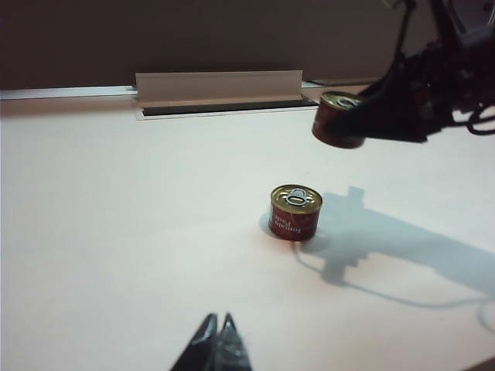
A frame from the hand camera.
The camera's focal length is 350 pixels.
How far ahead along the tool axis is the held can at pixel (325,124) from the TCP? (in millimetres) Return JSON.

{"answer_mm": 244}

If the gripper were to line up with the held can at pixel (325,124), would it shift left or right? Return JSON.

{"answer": "right"}

